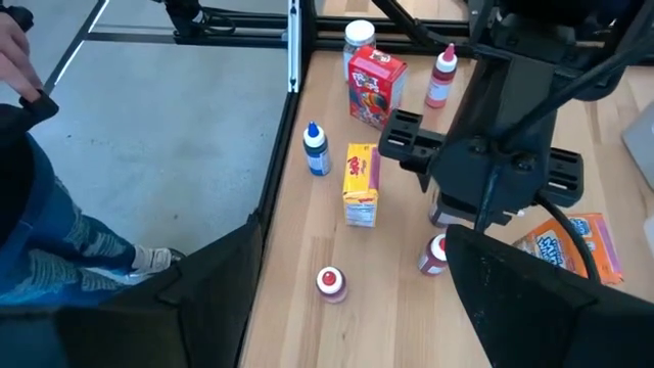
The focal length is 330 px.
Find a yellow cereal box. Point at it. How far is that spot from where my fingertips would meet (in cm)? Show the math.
Where the fingertips would meet: pixel (357, 238), depth: about 10.9 cm
Yellow cereal box: pixel (362, 167), depth: about 38.6 cm
Ahead = object depth - fingertip depth = 38.6 - 10.9 = 27.7 cm
Right of the fingertips: about 3.2 cm
Down from the fingertips: about -3.6 cm
Straight-line distance = sqrt(ahead^2 + right^2 + down^2) = sqrt(27.7^2 + 3.2^2 + (-3.6)^2) = 28.1 cm
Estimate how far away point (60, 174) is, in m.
1.605
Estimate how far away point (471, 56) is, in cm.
59.6
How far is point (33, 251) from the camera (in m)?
0.766
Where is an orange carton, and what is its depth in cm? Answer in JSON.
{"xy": [546, 243], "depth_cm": 37.4}
